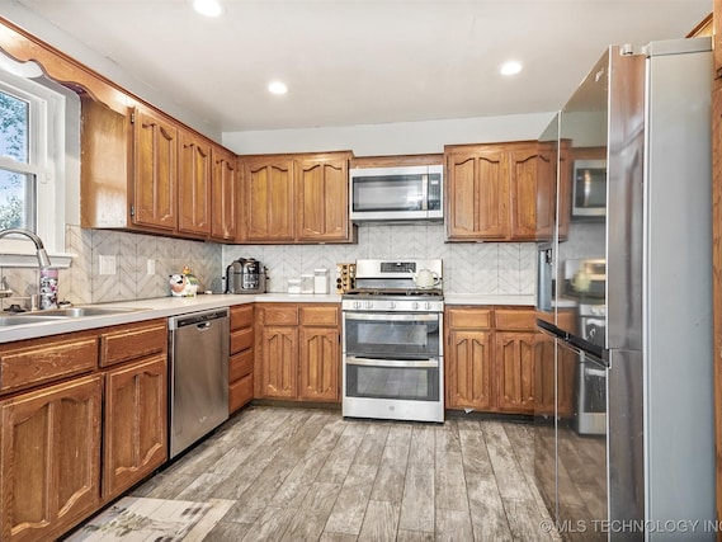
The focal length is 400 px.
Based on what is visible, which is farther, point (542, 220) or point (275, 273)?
point (275, 273)

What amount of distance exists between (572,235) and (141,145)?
244cm

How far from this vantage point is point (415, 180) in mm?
3229

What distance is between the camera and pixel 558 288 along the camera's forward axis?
5.12ft

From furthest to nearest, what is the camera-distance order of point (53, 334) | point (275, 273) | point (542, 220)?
point (275, 273) → point (542, 220) → point (53, 334)

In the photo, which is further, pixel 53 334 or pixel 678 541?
pixel 53 334

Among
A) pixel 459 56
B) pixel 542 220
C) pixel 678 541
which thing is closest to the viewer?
pixel 678 541

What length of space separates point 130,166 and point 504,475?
2765 mm

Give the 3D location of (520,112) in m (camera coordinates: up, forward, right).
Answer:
(1.35, 3.37, 1.36)

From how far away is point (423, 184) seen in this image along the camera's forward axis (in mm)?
3209

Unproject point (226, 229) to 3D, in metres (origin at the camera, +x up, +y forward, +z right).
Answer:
(0.36, 3.42, -1.15)

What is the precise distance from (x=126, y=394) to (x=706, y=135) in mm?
2453

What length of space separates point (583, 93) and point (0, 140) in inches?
109

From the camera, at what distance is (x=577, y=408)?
1.38 metres

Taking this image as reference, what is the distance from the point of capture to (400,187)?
10.7ft

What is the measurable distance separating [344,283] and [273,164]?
1.23 metres

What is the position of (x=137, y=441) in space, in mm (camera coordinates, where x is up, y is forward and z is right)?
(-835, 1962, -1095)

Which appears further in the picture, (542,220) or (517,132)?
(517,132)

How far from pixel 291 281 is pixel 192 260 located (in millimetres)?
863

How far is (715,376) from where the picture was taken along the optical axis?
1079 mm

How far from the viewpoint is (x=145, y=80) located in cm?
280

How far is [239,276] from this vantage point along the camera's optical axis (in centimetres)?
354

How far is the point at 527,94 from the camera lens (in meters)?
3.01
